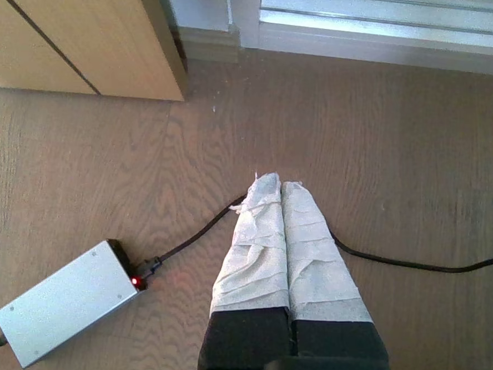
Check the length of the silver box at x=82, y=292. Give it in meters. About 0.218 meters
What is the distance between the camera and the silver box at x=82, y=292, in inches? About 22.9 inches
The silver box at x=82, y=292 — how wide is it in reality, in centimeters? About 10.2 centimeters
